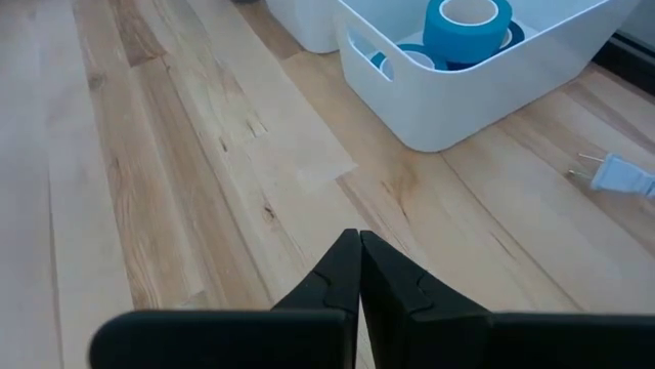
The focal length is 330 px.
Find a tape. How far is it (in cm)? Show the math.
Location: (467, 24)
Edges: (424, 31), (506, 31)
Size in pixels = 506 - 424 = 82 px
Actual size ≈ 5.8 cm
Distance = focal length * actual size / size in pixels = 330 * 5.8 / 82 = 23.3 cm
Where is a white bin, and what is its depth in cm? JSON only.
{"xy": [435, 106], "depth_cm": 20.2}
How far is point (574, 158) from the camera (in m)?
0.234
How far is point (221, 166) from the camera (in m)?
0.261
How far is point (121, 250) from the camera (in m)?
0.229
